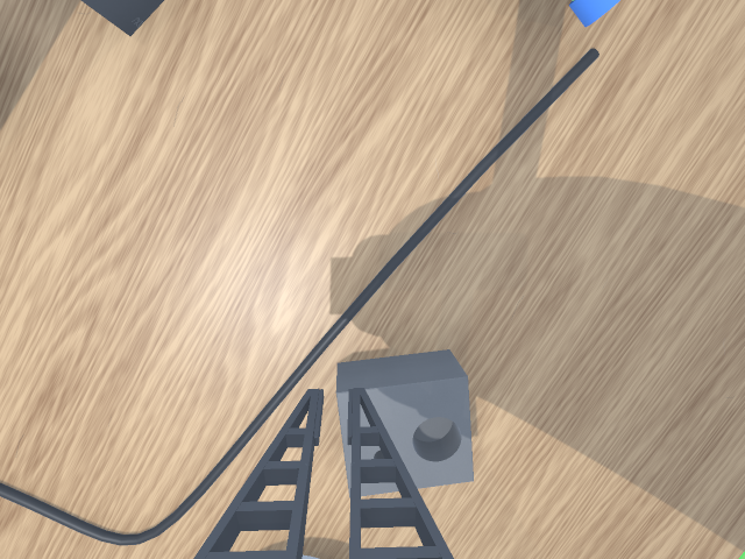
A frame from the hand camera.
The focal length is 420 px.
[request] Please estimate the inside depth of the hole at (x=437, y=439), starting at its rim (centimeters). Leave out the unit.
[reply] 1.9
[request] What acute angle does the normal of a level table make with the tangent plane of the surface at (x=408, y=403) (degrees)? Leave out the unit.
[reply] 90
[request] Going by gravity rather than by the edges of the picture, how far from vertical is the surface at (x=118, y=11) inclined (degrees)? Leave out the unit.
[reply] 0
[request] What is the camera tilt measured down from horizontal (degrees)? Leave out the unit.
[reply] 78
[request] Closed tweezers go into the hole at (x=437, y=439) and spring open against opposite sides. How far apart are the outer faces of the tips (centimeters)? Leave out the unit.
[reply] 2.7
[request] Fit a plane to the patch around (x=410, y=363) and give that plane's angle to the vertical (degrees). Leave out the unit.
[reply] 0
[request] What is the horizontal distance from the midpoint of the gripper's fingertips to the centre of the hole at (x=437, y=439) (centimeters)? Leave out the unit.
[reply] 7.8
